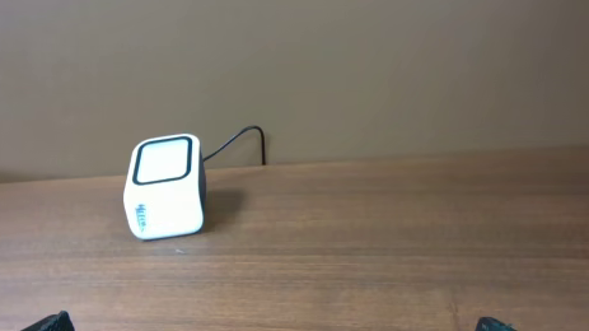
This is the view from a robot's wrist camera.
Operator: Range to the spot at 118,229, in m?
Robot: 0.514 m
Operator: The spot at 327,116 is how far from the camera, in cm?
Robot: 60.5 cm
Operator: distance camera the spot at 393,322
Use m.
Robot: 0.330 m
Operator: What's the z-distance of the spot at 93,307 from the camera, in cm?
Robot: 38.2 cm
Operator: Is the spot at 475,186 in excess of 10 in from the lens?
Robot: yes
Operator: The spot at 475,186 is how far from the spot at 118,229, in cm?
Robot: 45.0 cm
